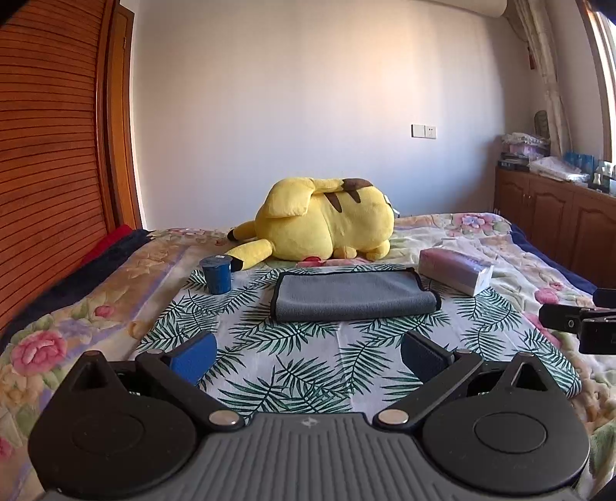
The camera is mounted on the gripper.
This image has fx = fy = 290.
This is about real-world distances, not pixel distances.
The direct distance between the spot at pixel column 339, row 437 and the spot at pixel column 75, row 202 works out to 88 cm.
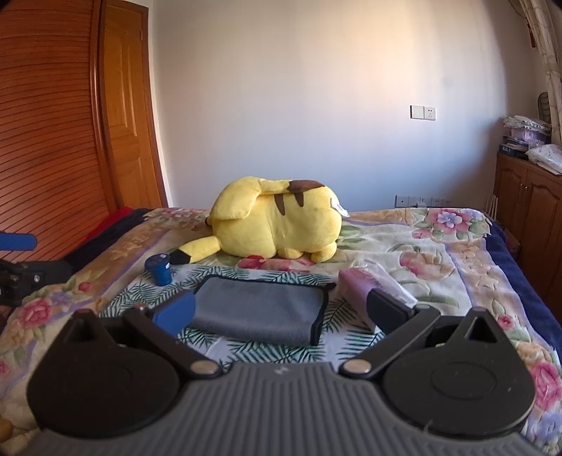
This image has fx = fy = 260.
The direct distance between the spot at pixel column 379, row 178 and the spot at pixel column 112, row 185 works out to 146 cm.
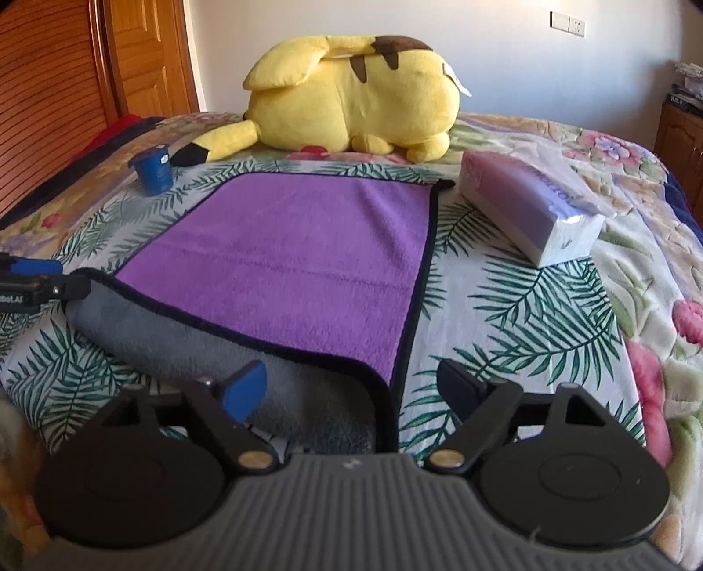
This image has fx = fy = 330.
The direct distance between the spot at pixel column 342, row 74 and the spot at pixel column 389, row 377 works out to 49 cm.
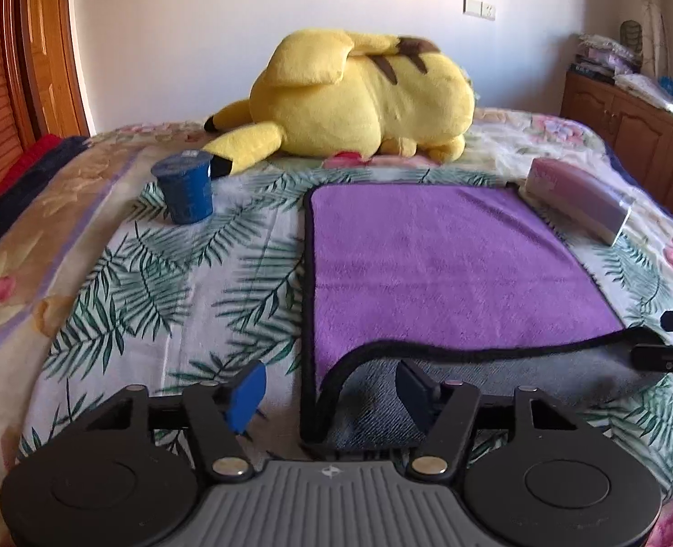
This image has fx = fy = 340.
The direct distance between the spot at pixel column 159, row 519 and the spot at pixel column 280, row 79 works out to 48 cm.
